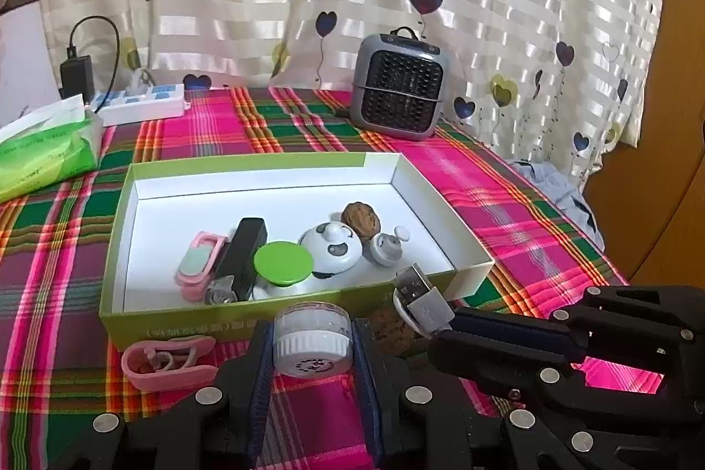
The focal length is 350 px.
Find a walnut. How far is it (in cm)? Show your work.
Pixel: (360, 218)
Endpoints: (346, 205), (376, 233)
Apparent size = √((376 − 346)² + (233 − 205)²) = 41 px
Actual size ≈ 3.0 cm
Depth = focal length × actual size ÷ apparent size = 350 × 3.0 ÷ 41 = 25.6 cm
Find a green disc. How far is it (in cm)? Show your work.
Pixel: (284, 260)
Endpoints: (252, 264), (313, 264)
Apparent size = 313 − 252 = 61 px
Actual size ≈ 3.4 cm
Depth = focal length × actual size ÷ apparent size = 350 × 3.4 ÷ 61 = 19.5 cm
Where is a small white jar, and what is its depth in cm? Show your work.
Pixel: (312, 338)
Endpoints: (273, 341), (351, 341)
Apparent size = 351 − 273 = 78 px
Actual size ≈ 2.5 cm
Depth = focal length × actual size ÷ apparent size = 350 × 2.5 ÷ 78 = 11.2 cm
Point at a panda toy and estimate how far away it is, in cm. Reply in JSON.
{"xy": [331, 249], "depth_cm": 22.3}
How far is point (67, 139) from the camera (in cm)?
26.4
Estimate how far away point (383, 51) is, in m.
0.363
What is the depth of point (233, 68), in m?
0.491
